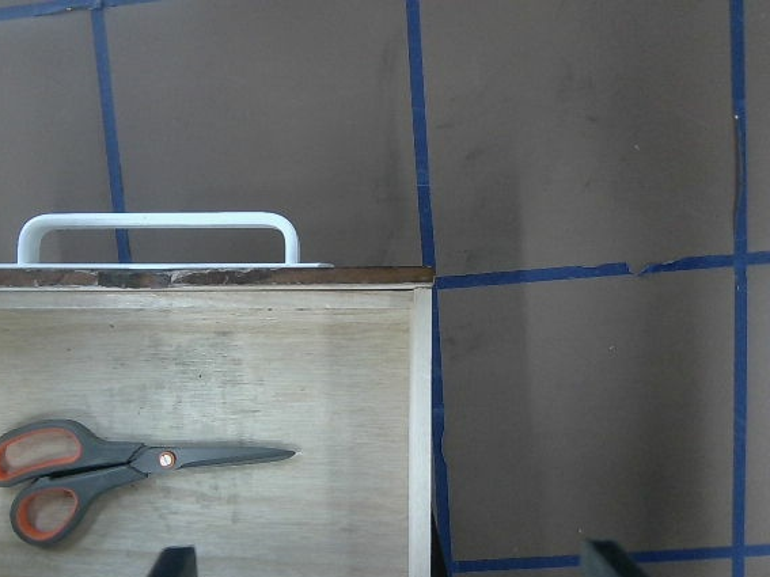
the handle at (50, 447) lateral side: left
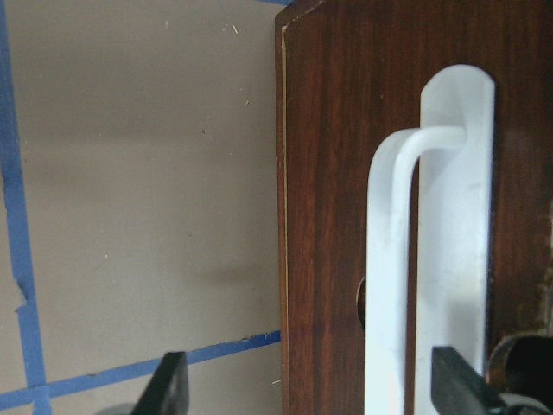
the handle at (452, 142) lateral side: right
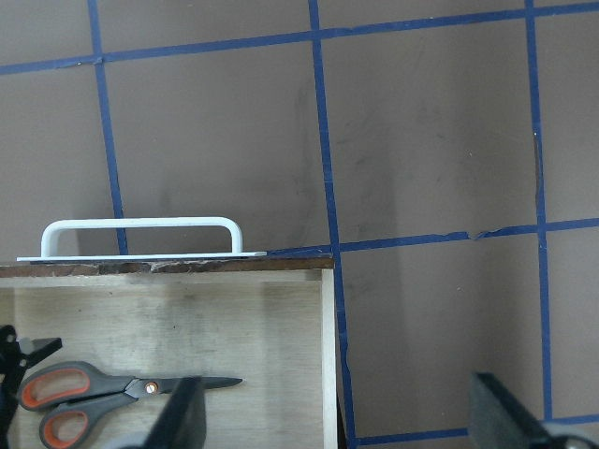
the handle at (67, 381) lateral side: left
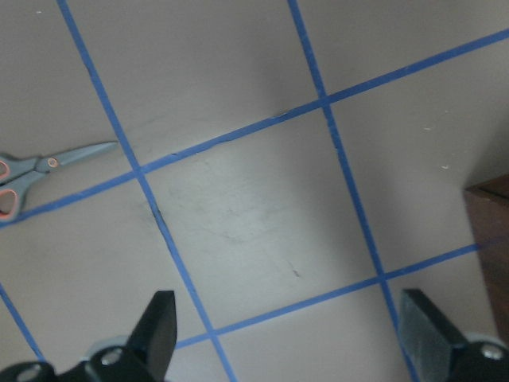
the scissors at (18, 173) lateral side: left
